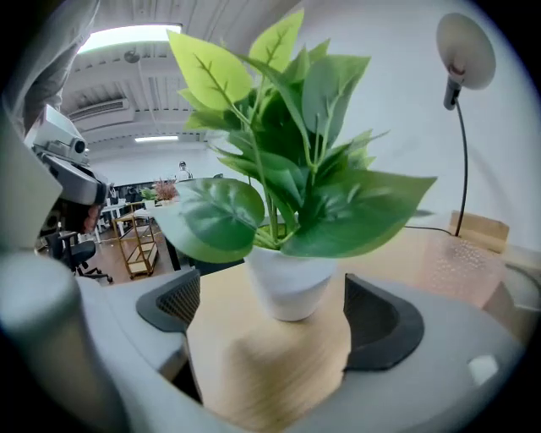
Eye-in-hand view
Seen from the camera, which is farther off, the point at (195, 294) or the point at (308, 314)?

The point at (308, 314).

